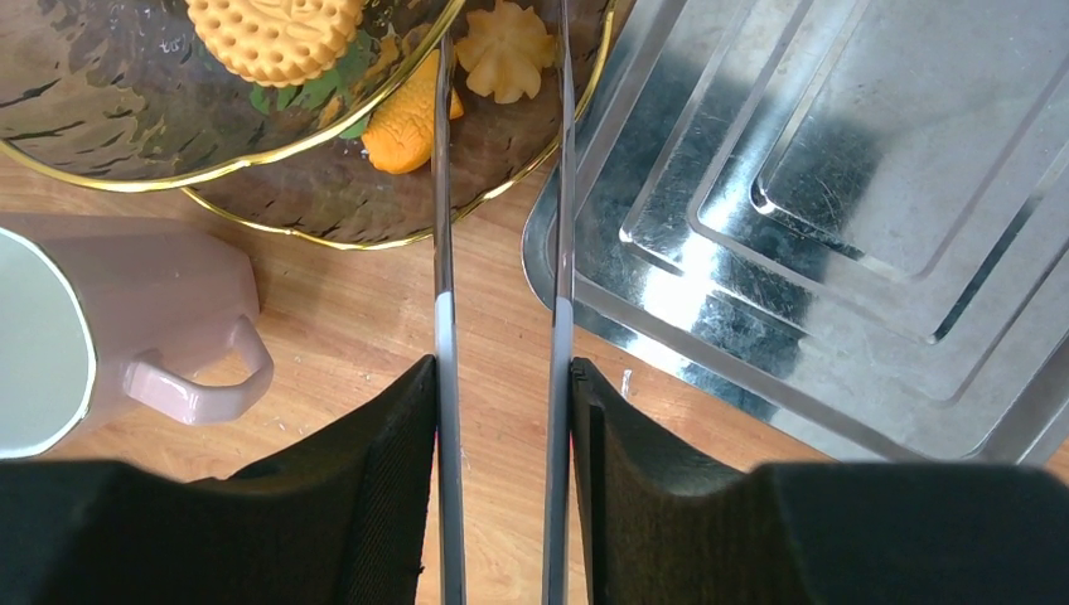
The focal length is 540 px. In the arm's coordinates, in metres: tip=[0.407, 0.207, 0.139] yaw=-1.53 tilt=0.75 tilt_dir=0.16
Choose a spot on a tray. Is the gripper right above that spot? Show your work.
Tray: at (822, 233)
Spot straight below the gripper: (544, 309)
Error right in the picture ≈ 0.128 m
Error up in the picture ≈ 0.037 m
Picture right, in the arm's axes = (cos(yaw), sin(yaw)) = (cos(-1.53), sin(-1.53)) = (0.041, -0.999)
Picture up, in the arm's axes = (-sin(yaw), cos(yaw)) = (0.999, 0.041)
Move = error right * picture right + error up * picture up = 0.128 * (0.041, -0.999) + 0.037 * (0.999, 0.041) = (0.042, -0.126) m
New position = tip + move = (0.407, 0.207) + (0.042, -0.126) = (0.449, 0.081) m
Distance to move = sqrt(0.042^2 + (-0.126)^2) = 0.133 m
Lined up (within 0.02 m)? 0.133 >= 0.02, so no
